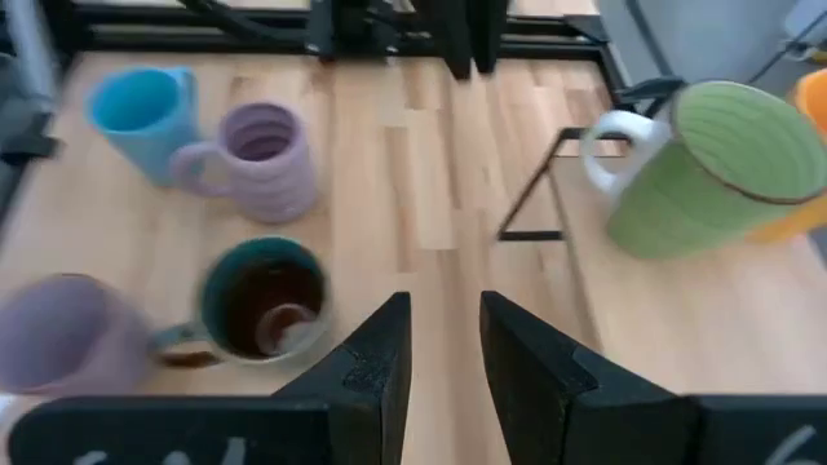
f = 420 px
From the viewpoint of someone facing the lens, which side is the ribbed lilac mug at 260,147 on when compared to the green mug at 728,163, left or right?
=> right
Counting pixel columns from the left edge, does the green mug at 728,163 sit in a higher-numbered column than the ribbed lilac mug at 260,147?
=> yes
